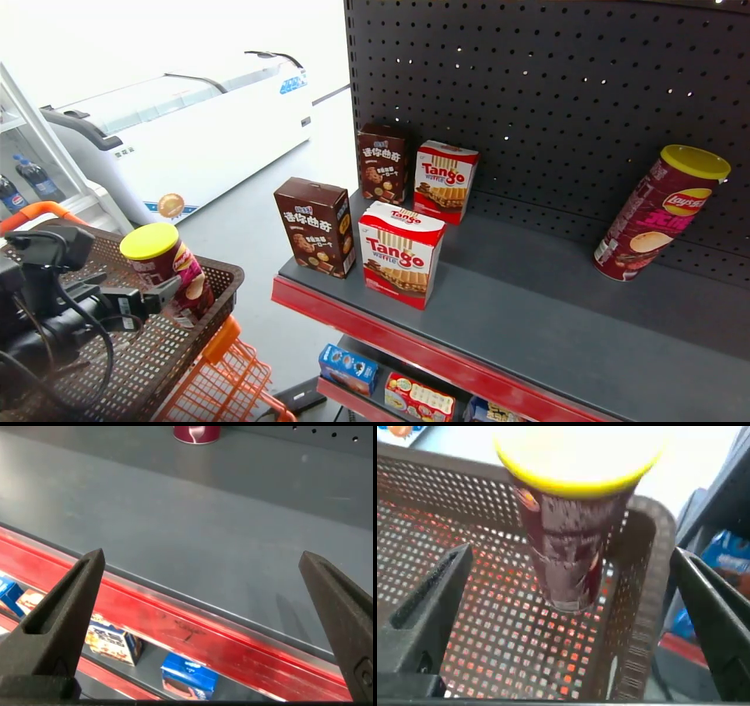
deeper object, point (405,532) vs point (497,665) - point (405,532)
farther target (point (414,490), point (459,463)) - point (414,490)
point (586,671) depth - 27.2 cm
true distance point (608,574) to point (459,463) - 21.8 cm
point (521,657) camera range - 28.1 cm
point (608,574) depth - 30.8 cm
